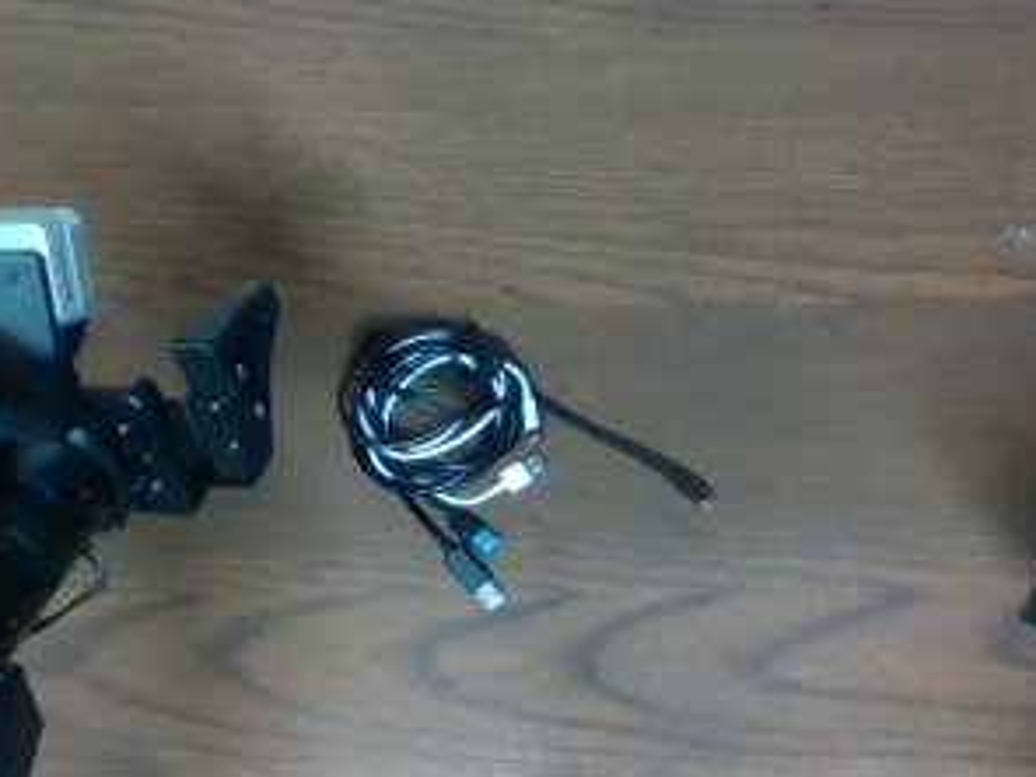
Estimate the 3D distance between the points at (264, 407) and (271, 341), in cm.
3.4
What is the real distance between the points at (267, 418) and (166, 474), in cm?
5.2
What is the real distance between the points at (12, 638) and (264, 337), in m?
0.165
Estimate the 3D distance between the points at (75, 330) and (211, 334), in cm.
11.8
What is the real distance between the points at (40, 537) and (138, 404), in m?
0.060
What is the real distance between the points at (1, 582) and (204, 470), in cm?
10.2
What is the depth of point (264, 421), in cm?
64.4
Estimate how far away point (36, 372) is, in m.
0.616
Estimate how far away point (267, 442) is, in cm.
64.3
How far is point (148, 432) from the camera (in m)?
0.602
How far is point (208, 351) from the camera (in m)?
0.600
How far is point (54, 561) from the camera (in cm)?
58.5
